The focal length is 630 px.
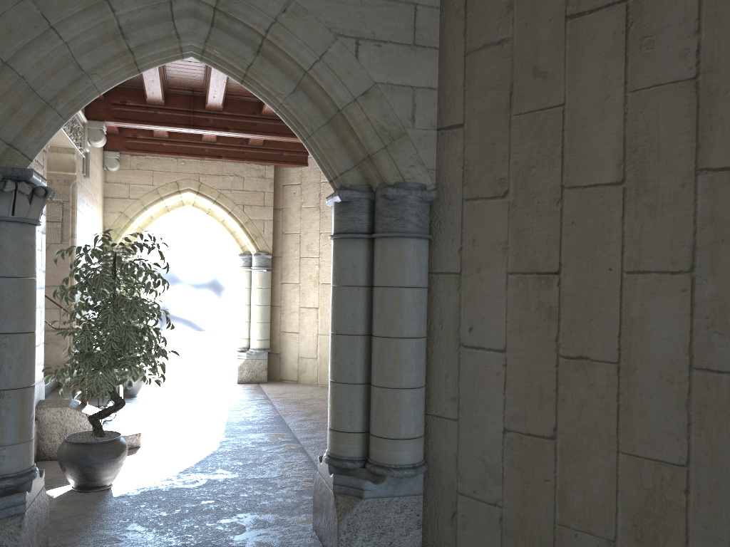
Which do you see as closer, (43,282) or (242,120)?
(43,282)

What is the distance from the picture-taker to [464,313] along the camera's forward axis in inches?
114

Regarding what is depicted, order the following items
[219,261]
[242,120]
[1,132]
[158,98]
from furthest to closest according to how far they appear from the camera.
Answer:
1. [219,261]
2. [242,120]
3. [158,98]
4. [1,132]

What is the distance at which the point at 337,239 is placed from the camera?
3.03 m

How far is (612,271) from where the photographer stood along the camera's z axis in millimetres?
2397

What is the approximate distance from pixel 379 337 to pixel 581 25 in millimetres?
1542

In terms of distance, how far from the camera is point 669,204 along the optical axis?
225 centimetres

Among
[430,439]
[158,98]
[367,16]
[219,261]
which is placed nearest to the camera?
[367,16]

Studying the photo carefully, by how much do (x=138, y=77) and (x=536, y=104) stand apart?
4815mm

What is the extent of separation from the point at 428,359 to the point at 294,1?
1.72m

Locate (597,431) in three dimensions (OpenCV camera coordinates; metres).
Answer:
(0.90, 0.50, 2.44)

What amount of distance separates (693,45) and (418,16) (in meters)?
1.21

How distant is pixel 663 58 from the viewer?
7.44ft

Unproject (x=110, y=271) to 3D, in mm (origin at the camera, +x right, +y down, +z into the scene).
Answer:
(-1518, -190, 3763)

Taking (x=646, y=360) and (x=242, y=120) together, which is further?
(x=242, y=120)

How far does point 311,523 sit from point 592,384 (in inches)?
69.2

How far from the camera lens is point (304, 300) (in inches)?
336

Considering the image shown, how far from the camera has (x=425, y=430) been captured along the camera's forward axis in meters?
3.06

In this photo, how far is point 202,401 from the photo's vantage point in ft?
23.1

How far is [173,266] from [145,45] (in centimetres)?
755

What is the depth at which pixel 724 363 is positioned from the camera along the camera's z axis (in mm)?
2121

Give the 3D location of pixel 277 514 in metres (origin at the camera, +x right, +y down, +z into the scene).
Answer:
(-0.49, 1.19, 3.54)

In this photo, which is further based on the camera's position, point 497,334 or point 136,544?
point 136,544
